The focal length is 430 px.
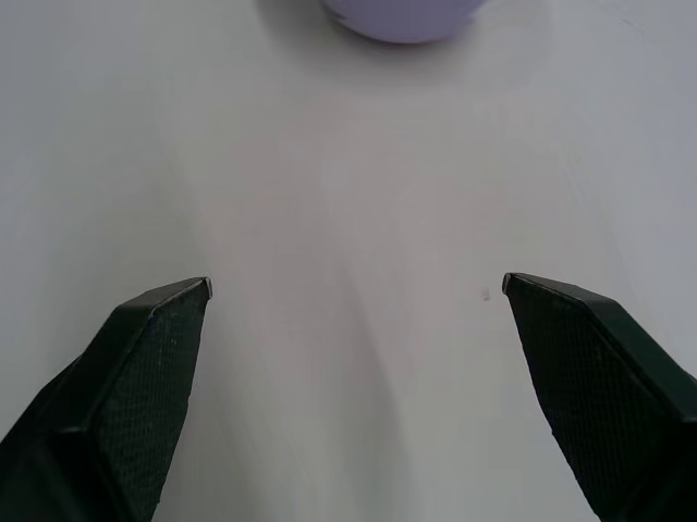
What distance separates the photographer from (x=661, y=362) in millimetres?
61

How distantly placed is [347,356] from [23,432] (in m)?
0.128

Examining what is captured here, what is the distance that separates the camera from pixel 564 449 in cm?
7.7

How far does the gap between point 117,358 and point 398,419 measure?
0.126 metres

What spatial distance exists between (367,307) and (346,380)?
0.103ft

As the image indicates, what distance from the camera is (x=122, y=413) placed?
61 millimetres

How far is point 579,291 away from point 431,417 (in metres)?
0.103

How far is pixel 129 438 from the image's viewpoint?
0.062 metres

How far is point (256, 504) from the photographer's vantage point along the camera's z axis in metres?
0.148

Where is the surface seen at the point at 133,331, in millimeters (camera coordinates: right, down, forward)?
(-33, 11, 67)

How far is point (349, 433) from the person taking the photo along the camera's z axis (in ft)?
0.535

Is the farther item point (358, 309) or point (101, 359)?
point (358, 309)

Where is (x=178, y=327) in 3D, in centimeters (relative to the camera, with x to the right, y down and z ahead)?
(-3.1, 1.3, 8.1)

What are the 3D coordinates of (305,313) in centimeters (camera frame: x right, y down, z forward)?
(-1.6, 2.2, 17.9)

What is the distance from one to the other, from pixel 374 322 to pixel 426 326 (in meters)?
0.022

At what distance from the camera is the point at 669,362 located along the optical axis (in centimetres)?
6.1

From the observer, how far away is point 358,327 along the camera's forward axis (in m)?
0.179

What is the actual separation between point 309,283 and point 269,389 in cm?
4.7

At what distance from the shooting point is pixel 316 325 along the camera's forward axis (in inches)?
7.00

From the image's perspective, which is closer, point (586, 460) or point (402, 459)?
point (586, 460)

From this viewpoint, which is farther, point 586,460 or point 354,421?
point 354,421
